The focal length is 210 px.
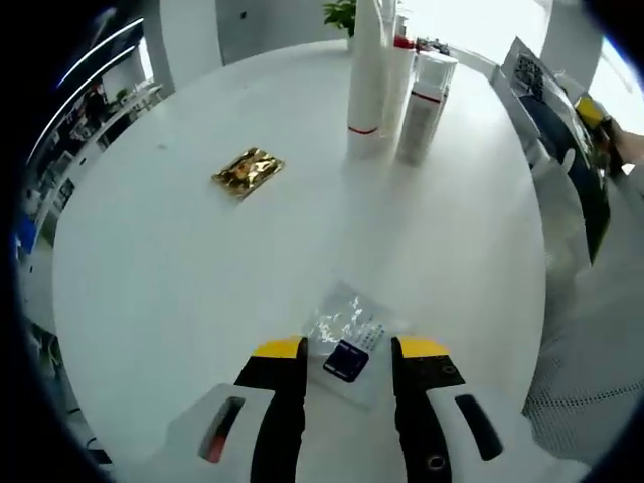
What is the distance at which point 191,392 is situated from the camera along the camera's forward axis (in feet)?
0.316

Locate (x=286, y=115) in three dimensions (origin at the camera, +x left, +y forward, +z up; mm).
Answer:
(84, 263, 196)

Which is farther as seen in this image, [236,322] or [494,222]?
[494,222]

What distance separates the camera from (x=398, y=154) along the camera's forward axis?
0.214 m

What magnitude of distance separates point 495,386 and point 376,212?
0.177 meters

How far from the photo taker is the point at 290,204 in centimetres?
17.6

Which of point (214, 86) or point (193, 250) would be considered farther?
point (214, 86)

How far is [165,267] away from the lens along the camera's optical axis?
14.1cm

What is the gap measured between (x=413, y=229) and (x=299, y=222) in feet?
0.304

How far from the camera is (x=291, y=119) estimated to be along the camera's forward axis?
0.837 ft

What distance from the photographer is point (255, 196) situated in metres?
0.181

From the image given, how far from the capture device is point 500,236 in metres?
0.171

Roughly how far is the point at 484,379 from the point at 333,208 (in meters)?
0.184

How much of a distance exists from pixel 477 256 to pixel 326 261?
129 millimetres

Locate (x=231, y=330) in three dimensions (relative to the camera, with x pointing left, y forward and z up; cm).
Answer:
(7.6, 12.4, -5.6)

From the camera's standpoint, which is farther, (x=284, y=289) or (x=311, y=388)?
(x=284, y=289)

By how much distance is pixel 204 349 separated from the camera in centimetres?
11.4
